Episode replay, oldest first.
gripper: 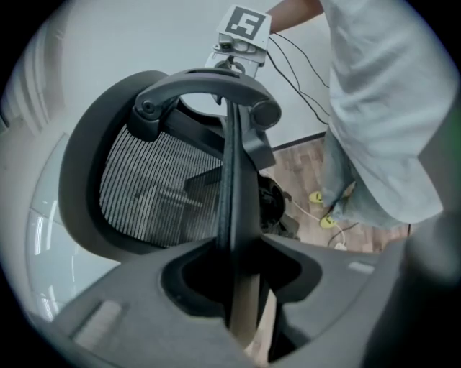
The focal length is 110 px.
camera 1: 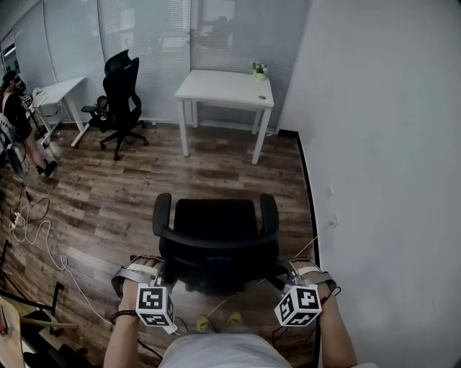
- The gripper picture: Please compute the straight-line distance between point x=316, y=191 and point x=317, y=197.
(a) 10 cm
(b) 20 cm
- a
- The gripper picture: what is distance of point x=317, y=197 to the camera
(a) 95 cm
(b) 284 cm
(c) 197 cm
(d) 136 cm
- a
